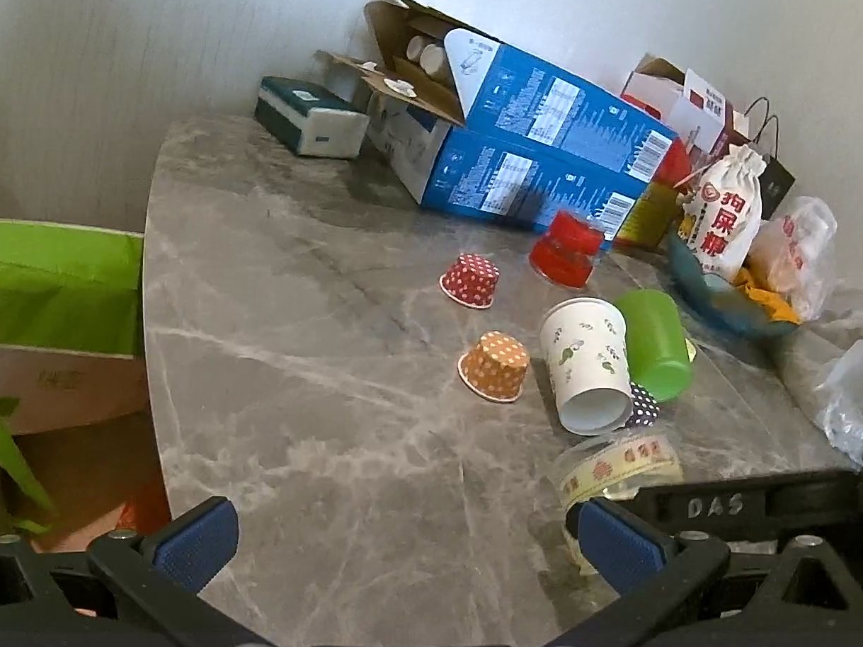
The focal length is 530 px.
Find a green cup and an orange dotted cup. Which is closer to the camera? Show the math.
Green cup: pixel (660, 369), depth ≈ 39.8 cm
Orange dotted cup: pixel (495, 366), depth ≈ 34.7 cm
Comparison: 34.7 < 39.8
Closer to the camera: orange dotted cup
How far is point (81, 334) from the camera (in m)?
0.36
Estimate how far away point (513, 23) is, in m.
0.67
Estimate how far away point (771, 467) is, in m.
0.44
